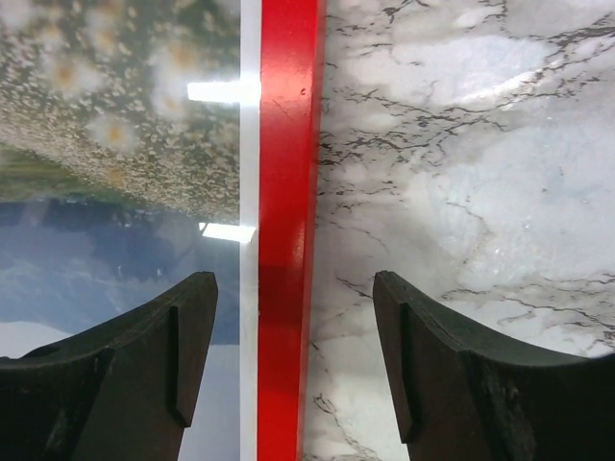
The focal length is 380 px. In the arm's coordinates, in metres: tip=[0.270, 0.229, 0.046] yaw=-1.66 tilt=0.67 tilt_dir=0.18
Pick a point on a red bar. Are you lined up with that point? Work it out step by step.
Red bar: pixel (293, 24)
Where the gripper would land if it went straight down: (297, 278)
Gap right in the picture ≈ 0.001 m
Gap up in the picture ≈ 0.093 m
Picture right, in the arm's axes = (cos(yaw), sin(yaw)) = (cos(-1.66), sin(-1.66)) = (-0.089, -0.996)
Picture up, in the arm's axes = (-sin(yaw), cos(yaw)) = (0.996, -0.089)
Move = gap right * picture right + gap up * picture up = 0.001 * (-0.089, -0.996) + 0.093 * (0.996, -0.089) = (0.093, -0.009) m
Target = tip + move = (0.270, 0.229) + (0.093, -0.009) = (0.363, 0.220) m
Distance to move = sqrt(0.093^2 + (-0.009)^2) = 0.093 m
Lined up (within 0.02 m)? 0.093 >= 0.02, so no
